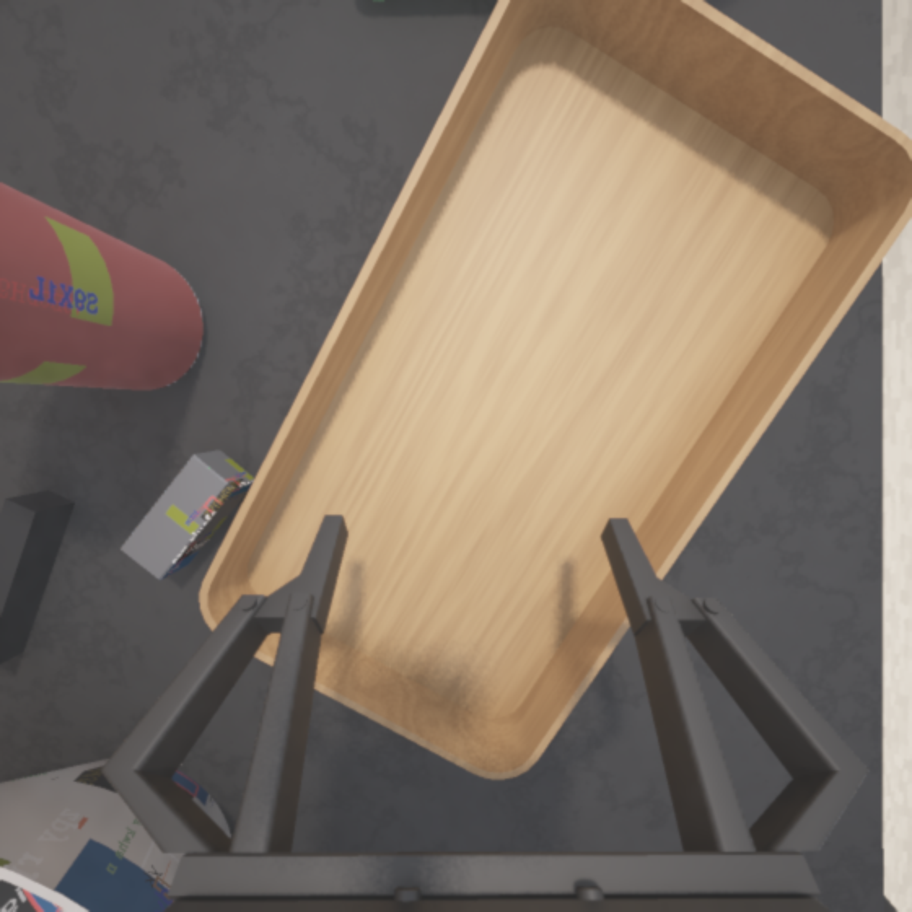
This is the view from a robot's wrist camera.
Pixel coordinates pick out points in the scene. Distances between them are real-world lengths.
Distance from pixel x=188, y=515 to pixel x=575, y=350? 20.6 cm
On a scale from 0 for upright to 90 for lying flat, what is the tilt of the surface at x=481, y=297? 90°
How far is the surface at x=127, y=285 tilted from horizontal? 90°
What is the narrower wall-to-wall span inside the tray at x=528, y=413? 17.0 cm
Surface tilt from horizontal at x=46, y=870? 54°
